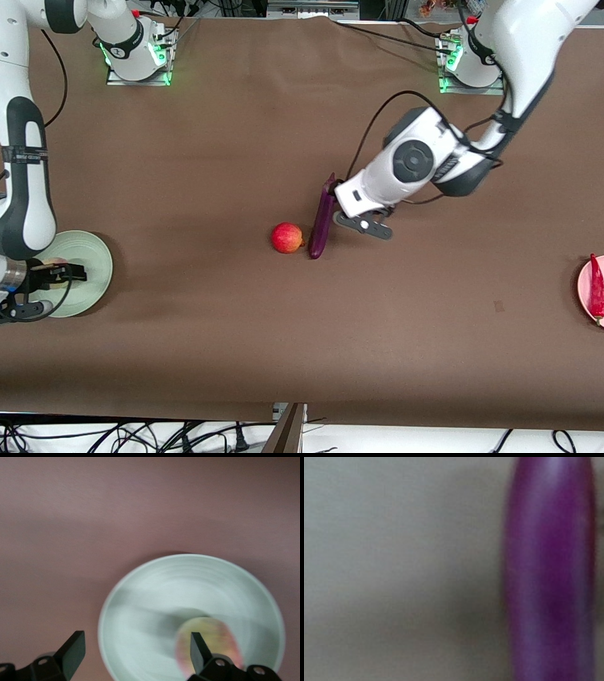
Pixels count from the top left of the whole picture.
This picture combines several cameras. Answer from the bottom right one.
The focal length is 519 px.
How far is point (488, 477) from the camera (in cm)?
24.1
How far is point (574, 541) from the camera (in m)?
0.212
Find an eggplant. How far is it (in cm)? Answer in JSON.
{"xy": [552, 660], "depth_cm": 22.4}
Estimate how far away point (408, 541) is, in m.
0.238
